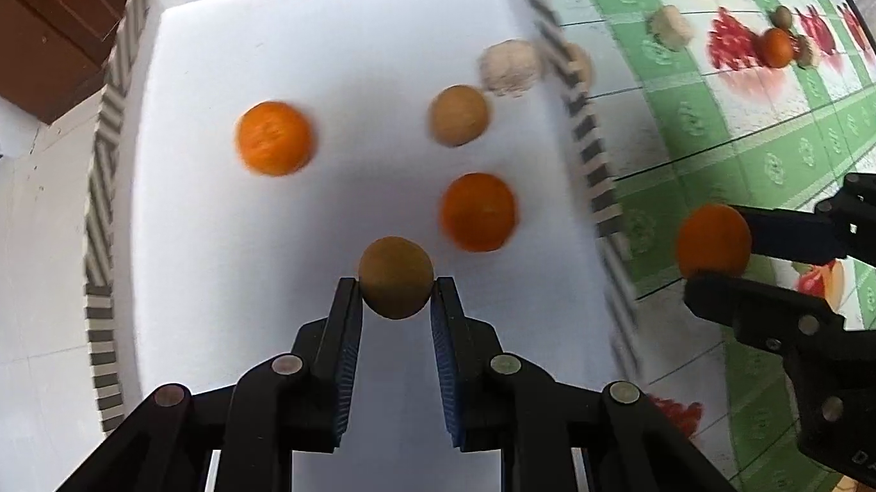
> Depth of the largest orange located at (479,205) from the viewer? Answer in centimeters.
14.9 cm
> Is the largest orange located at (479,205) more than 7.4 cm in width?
nope
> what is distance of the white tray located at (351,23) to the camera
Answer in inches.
7.9 in
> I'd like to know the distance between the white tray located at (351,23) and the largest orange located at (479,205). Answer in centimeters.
12.3 cm
